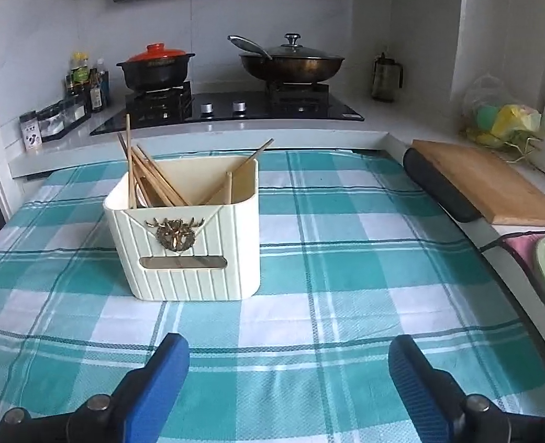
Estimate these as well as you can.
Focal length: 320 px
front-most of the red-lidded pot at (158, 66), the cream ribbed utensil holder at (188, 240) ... the cream ribbed utensil holder
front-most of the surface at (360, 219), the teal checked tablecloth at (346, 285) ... the teal checked tablecloth at (346, 285)
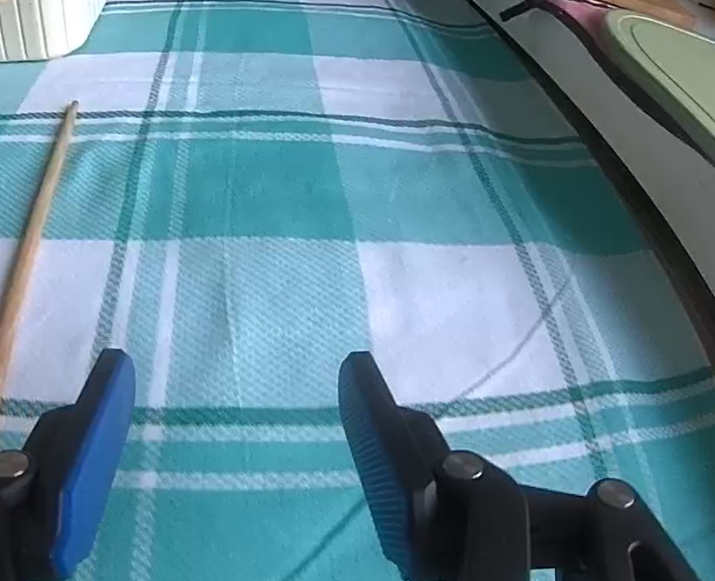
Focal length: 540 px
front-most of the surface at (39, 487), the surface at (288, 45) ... the surface at (39, 487)
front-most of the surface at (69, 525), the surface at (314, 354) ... the surface at (69, 525)
